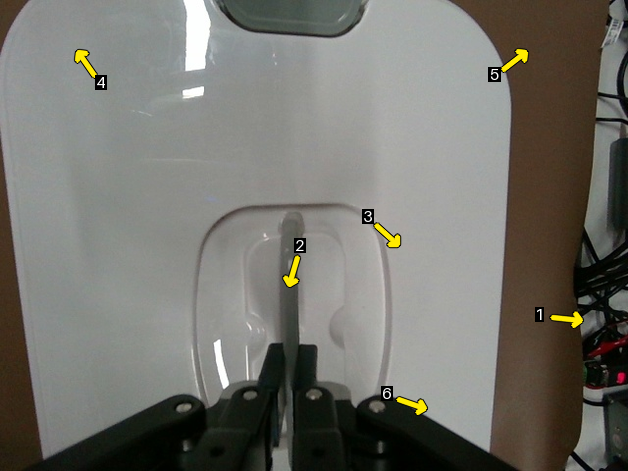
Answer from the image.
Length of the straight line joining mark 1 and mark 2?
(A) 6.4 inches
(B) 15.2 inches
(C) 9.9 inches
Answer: B
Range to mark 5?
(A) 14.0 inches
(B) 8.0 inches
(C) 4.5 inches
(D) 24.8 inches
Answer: A
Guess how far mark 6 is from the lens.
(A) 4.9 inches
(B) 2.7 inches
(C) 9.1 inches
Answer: C
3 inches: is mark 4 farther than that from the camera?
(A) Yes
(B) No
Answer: A
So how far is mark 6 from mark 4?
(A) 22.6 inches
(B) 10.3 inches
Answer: B
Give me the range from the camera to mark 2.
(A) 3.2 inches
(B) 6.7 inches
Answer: B
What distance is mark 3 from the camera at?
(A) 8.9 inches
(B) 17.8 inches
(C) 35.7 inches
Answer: A
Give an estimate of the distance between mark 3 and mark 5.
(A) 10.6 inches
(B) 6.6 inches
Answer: A
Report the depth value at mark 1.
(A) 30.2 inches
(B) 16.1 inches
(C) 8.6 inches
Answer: B
